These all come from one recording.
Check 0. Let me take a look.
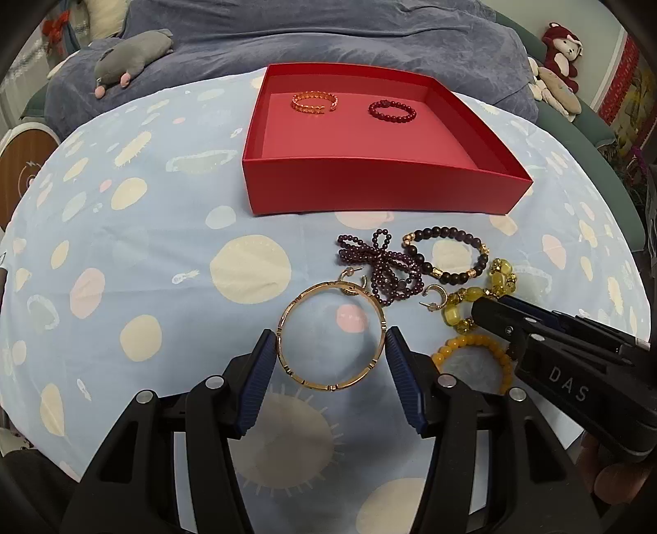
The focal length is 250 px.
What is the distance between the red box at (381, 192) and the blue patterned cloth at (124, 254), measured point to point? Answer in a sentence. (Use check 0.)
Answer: The straight-line distance between the red box at (381, 192) and the blue patterned cloth at (124, 254) is 20.6 cm.
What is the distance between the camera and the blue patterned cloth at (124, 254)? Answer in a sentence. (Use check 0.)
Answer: Looking through the camera, the blue patterned cloth at (124, 254) is about 15.3 cm away.
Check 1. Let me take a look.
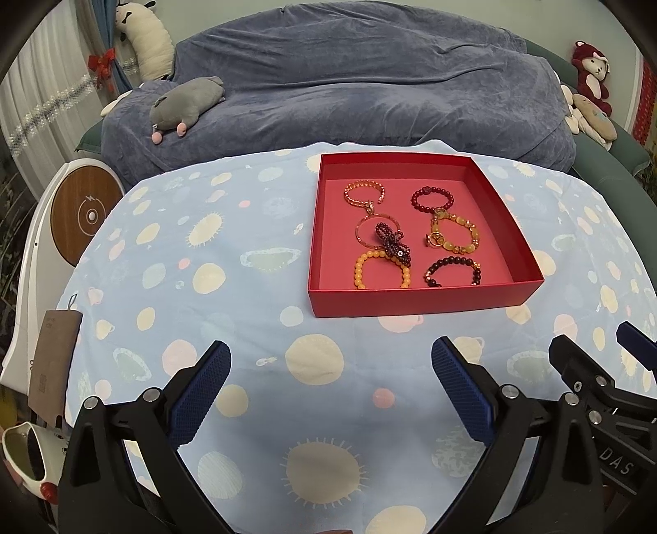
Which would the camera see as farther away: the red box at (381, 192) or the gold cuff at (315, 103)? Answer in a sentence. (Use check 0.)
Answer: Comparing how far the red box at (381, 192) and the gold cuff at (315, 103) are from the camera, the farther is the gold cuff.
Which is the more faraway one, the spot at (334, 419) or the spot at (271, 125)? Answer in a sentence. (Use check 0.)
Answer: Depth comparison of the spot at (334, 419) and the spot at (271, 125): the farther is the spot at (271, 125).
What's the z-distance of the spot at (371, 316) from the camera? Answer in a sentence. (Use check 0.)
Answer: Looking through the camera, the spot at (371, 316) is about 14.9 cm away.
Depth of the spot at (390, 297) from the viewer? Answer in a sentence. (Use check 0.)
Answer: The estimated depth of the spot at (390, 297) from the camera is 15.4 cm.
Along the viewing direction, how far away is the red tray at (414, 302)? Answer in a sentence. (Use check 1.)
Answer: Relative to the camera, the red tray at (414, 302) sits at a depth of 21.8 cm.
